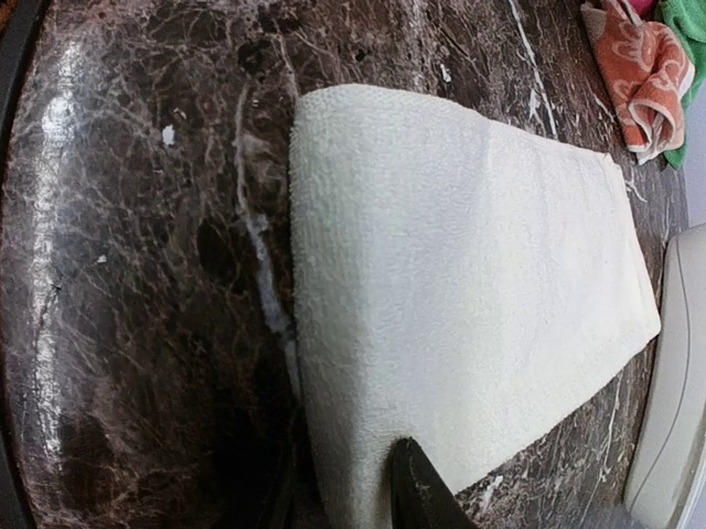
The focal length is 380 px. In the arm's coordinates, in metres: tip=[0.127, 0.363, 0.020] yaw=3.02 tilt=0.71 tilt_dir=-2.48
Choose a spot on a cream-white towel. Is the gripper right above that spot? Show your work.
Cream-white towel: at (474, 297)
Spot straight below the gripper: (343, 457)
Offset right in the image ≈ 0.042 m
Offset up in the image ≈ 0.042 m
Image right, in the arm's axes = (cos(yaw), sin(yaw)) = (cos(3.02), sin(3.02)) = (-0.993, 0.121)
Image up, in the arm's axes = (-sin(yaw), cos(yaw)) = (-0.121, -0.993)
Move = offset right × image right + offset up × image up = 0.042 × (-0.993, 0.121) + 0.042 × (-0.121, -0.993) = (-0.047, -0.037) m
Goal = tip + move = (0.127, 0.363) + (-0.047, -0.037) = (0.080, 0.326) m
Distance to move = √((-0.047)² + (-0.037)²) = 0.060 m
Lined up (within 0.02 m)? 0.060 ≥ 0.02, so no
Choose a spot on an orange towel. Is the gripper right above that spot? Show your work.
Orange towel: at (645, 65)
Spot straight below the gripper: (343, 457)
Offset right in the image ≈ 0.262 m
Offset up in the image ≈ 0.213 m
Image right, in the arm's axes = (cos(yaw), sin(yaw)) = (cos(3.02), sin(3.02)) = (-0.993, 0.121)
Image up, in the arm's axes = (-sin(yaw), cos(yaw)) = (-0.121, -0.993)
Move = offset right × image right + offset up × image up = 0.262 × (-0.993, 0.121) + 0.213 × (-0.121, -0.993) = (-0.286, -0.180) m
Goal = tip + move = (0.127, 0.363) + (-0.286, -0.180) = (-0.159, 0.183) m
Distance to move = √((-0.286)² + (-0.180)²) = 0.338 m
Lined up (within 0.02 m)? 0.338 ≥ 0.02, so no
